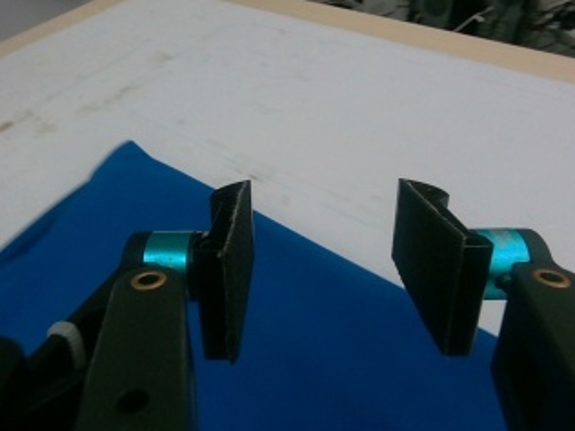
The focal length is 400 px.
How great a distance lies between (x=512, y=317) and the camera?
0.234 feet

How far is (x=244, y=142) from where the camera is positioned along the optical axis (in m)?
0.293

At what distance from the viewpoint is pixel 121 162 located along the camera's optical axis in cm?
28.5

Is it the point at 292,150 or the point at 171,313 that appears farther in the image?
the point at 292,150

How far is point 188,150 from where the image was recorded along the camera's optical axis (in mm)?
294

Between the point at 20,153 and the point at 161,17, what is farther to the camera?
the point at 161,17

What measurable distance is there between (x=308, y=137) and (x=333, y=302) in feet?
0.452

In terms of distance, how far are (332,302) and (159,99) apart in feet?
0.814

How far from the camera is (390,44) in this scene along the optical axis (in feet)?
1.209

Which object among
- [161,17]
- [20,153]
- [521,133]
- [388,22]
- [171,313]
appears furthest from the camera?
[161,17]

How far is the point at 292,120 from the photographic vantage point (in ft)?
1.000

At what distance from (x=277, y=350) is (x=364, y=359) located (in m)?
0.040

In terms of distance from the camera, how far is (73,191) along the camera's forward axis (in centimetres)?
27.3

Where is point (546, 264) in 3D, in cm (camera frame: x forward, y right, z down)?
(7.6, 5.0, 0.9)

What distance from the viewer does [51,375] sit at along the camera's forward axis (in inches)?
2.45

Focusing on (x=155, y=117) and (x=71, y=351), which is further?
(x=155, y=117)

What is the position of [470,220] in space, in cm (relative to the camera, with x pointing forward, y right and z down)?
(22.6, 10.4, 0.3)

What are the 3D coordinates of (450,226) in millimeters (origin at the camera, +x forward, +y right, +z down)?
(84, 35, 2)

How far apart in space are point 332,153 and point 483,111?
0.387 feet

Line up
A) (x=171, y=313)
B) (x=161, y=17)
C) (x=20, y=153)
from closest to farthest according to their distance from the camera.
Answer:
1. (x=171, y=313)
2. (x=20, y=153)
3. (x=161, y=17)

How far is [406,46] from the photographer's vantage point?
36.4 centimetres

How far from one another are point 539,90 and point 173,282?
0.330 metres

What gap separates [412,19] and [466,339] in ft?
5.347
